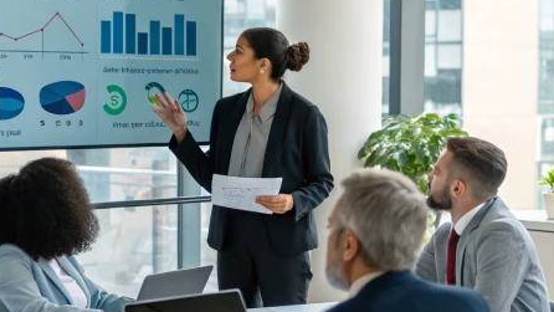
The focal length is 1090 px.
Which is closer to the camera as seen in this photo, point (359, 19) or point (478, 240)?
point (478, 240)

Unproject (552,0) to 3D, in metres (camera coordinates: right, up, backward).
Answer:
(1.67, 0.94, -6.59)

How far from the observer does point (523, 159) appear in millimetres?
6751

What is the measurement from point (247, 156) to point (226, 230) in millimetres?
317

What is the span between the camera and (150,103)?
5.33 m

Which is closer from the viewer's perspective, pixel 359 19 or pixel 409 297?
pixel 409 297

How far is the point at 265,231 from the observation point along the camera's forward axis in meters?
4.31

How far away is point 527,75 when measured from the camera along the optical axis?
6747mm

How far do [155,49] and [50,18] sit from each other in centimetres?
57

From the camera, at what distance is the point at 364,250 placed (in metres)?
2.08

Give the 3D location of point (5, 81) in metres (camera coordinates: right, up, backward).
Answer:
(-1.21, 0.33, -4.90)

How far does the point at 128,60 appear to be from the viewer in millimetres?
5249

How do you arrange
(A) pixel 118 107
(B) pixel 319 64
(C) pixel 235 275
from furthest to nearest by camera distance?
(B) pixel 319 64 > (A) pixel 118 107 > (C) pixel 235 275

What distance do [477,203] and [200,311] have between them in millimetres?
1254

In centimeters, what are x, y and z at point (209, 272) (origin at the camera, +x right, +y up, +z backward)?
(-20, -35, -328)

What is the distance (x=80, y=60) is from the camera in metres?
5.09

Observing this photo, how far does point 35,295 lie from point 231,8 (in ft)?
15.4

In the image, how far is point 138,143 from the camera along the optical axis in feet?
17.4

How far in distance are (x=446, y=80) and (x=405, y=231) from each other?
5.14m

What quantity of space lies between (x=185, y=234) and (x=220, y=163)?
278 cm

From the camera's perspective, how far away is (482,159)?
344cm

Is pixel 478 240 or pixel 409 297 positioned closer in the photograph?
pixel 409 297

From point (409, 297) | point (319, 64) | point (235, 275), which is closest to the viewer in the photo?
point (409, 297)
